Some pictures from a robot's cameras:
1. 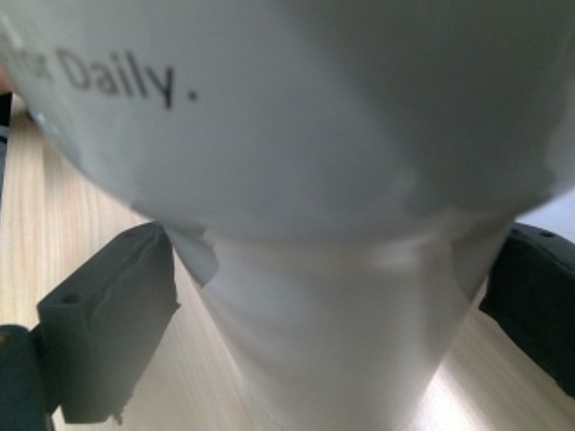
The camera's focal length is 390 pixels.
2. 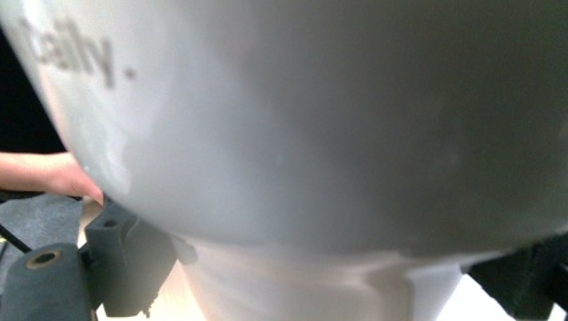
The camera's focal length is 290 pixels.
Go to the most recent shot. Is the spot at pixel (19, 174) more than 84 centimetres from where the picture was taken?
no
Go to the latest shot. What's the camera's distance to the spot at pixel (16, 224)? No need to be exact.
139 centimetres
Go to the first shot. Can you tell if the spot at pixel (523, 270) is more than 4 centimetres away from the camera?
yes
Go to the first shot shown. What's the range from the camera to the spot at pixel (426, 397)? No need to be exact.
16 centimetres
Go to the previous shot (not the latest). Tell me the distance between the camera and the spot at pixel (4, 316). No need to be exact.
22 centimetres
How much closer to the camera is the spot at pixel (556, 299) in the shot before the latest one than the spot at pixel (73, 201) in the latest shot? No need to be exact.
143 centimetres
